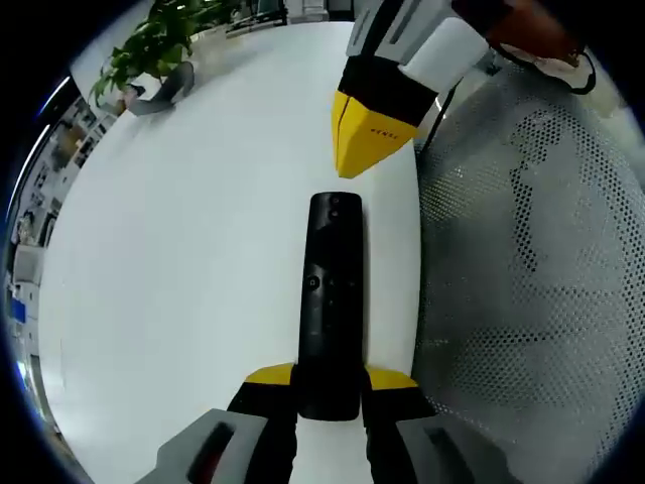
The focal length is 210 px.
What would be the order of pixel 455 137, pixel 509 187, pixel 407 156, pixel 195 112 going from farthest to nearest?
pixel 195 112 > pixel 407 156 > pixel 455 137 > pixel 509 187

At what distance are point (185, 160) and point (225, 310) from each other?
200 millimetres

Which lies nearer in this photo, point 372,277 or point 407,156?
point 372,277

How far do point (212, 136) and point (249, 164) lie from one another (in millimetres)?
101

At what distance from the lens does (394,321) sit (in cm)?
13.6

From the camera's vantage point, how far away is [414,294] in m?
0.140

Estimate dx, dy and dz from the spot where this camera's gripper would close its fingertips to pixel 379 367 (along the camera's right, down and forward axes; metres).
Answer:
(0.033, 0.023, 0.003)

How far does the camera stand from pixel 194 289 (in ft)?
0.485

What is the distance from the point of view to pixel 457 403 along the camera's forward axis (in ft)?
0.387

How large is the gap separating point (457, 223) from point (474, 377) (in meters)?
0.122

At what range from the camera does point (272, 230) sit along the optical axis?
0.163m

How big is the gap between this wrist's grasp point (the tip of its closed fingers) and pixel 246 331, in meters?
0.061

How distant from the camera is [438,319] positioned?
0.152 metres

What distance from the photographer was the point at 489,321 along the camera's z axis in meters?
0.118

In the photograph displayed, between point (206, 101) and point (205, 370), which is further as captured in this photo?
point (206, 101)

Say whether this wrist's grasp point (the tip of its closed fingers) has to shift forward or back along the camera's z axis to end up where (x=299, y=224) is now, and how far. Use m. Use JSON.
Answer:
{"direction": "forward", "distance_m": 0.040}

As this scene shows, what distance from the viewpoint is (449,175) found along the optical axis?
152 mm

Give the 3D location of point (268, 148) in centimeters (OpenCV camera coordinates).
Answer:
(-6.8, -11.4, 19.5)

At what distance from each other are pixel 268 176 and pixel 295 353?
152 mm

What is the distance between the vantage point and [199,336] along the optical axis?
0.136m

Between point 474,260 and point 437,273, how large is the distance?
3.4cm

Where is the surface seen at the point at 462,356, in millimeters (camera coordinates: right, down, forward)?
(99, 76, 129)

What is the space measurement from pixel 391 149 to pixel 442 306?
0.418 ft

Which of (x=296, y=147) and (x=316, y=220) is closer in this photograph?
(x=316, y=220)

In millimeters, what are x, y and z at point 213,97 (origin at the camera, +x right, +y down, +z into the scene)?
(-220, -294, 259)

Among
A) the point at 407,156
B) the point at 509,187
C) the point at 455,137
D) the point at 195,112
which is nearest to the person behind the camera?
the point at 509,187

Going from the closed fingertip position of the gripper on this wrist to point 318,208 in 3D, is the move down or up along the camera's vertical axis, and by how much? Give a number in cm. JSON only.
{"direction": "up", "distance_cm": 8.1}
